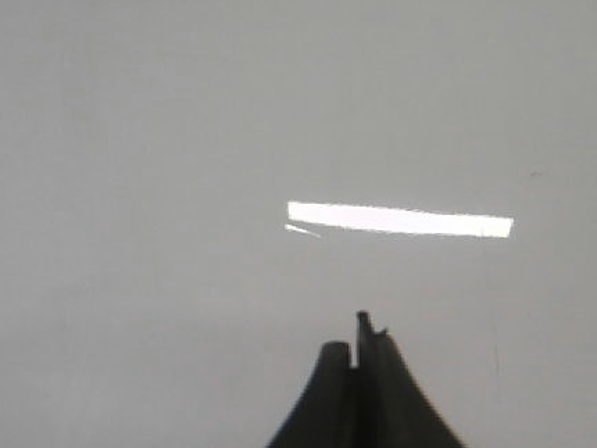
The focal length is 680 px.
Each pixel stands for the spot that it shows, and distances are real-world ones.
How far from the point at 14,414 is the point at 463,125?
27.0 cm

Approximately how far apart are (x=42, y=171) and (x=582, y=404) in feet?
0.98

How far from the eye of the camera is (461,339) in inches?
13.47

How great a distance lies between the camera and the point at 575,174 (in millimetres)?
344

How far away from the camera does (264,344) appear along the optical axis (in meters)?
0.35

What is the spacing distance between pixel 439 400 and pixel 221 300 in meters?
0.12

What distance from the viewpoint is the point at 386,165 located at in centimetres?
35.3

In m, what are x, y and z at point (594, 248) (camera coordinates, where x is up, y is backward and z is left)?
(-0.013, -0.340, -0.151)

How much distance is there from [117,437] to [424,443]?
302mm

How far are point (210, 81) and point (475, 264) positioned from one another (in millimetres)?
168

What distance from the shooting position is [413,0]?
0.36 metres

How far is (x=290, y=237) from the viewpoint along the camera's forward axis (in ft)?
1.16

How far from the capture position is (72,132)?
0.37 metres

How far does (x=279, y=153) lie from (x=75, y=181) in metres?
0.11

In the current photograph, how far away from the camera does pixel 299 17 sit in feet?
1.19

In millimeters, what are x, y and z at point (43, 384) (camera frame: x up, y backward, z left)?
(-80, -358, 127)

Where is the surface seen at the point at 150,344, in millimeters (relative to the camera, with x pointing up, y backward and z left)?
(-61, -355, 74)

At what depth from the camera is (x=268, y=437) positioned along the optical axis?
0.35 meters
